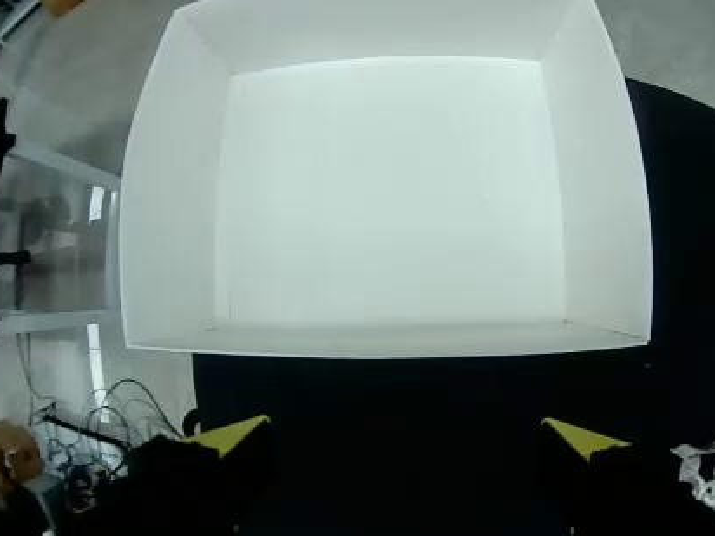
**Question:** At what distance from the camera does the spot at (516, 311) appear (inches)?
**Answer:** 13.1 in

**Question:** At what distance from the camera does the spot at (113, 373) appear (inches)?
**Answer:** 49.7 in

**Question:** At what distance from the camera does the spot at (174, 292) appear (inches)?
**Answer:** 11.8 in

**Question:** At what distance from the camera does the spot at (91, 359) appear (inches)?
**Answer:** 50.6 in

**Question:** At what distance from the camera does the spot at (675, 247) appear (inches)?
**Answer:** 12.2 in

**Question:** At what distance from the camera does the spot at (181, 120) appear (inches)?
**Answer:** 12.1 in

